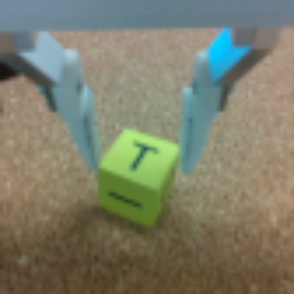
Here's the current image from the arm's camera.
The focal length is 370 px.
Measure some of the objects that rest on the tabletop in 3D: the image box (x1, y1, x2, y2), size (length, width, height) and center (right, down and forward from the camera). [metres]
yellow-green letter cube: [98, 130, 178, 228]; [0.035, 0.033, 0.037]; [-0.004, 0.018, 0.206] m

